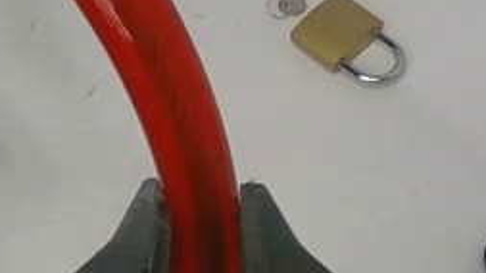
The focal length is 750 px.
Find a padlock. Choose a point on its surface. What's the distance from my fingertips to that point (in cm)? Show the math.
Where the fingertips would meet: at (210, 197), depth ≈ 14.9 cm
Padlock: at (340, 27), depth ≈ 48.4 cm
Forward = object depth - fingertip depth = 48.4 - 14.9 = 33.5 cm
Right of the fingertips ≈ 8.1 cm
Down from the fingertips ≈ -7.0 cm
Total distance = √(forward² + right² + down²) = √(33.5² + 8.1² + (-7.0)²) = 35.2 cm
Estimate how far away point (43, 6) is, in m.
0.556
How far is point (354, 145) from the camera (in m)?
0.455
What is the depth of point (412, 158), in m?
0.445
